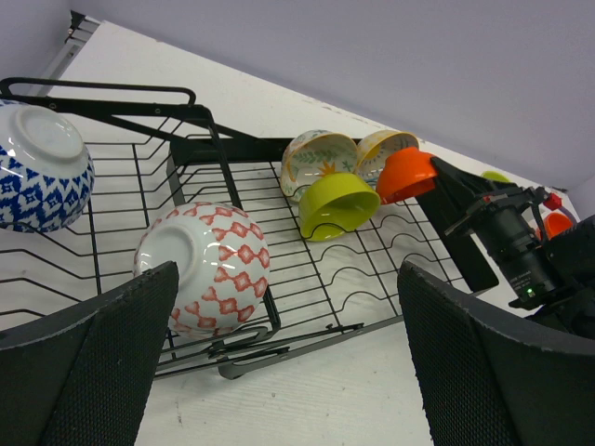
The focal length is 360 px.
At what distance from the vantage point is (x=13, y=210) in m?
0.251

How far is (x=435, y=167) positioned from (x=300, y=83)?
1.192 ft

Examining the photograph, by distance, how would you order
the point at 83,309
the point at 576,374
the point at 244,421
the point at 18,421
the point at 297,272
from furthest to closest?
the point at 297,272, the point at 244,421, the point at 83,309, the point at 18,421, the point at 576,374

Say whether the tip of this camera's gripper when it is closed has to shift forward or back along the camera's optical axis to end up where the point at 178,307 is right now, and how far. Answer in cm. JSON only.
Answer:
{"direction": "forward", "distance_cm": 9.9}

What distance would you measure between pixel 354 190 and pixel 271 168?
6.36 inches

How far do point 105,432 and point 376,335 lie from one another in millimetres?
415

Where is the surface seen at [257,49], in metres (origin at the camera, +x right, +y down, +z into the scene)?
(-0.084, -0.318, 0.651)

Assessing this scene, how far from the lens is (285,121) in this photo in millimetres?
643

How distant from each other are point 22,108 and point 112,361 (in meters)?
0.254

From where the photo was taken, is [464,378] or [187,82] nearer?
[464,378]

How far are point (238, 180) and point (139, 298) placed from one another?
1.316ft

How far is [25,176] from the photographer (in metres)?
0.251

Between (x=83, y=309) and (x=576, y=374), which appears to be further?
(x=83, y=309)

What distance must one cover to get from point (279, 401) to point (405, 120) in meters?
0.613

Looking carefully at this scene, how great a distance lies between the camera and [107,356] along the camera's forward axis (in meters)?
0.100

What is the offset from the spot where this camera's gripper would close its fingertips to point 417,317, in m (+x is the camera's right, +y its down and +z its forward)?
(0.046, 0.006, -0.028)

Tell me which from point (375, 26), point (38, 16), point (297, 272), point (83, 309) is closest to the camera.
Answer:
point (83, 309)

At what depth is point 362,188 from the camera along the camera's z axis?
0.445 m

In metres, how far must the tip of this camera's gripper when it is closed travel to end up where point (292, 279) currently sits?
0.311

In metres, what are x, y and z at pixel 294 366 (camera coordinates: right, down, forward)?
(-0.011, 0.160, 0.412)

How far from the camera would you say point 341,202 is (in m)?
0.498

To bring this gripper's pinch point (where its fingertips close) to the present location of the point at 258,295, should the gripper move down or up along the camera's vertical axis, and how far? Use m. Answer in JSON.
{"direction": "down", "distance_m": 0.029}

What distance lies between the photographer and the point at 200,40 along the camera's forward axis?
2.097 feet

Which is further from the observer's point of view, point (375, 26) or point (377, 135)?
point (375, 26)

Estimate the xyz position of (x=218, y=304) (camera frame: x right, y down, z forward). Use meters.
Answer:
(-0.059, 0.055, 0.253)

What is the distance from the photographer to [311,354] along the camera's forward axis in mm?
427

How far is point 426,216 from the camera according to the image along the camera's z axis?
616 mm
